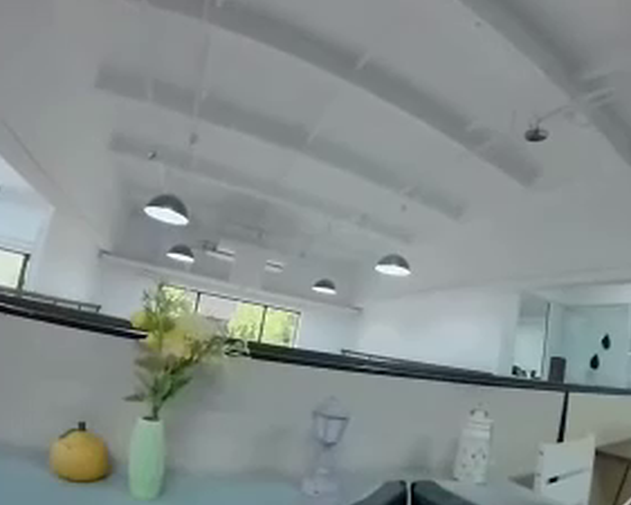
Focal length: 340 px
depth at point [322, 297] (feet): 20.6
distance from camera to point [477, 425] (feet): 2.1
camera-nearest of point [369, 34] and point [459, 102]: point [369, 34]
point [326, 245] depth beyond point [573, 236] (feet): 10.2
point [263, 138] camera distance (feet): 14.5
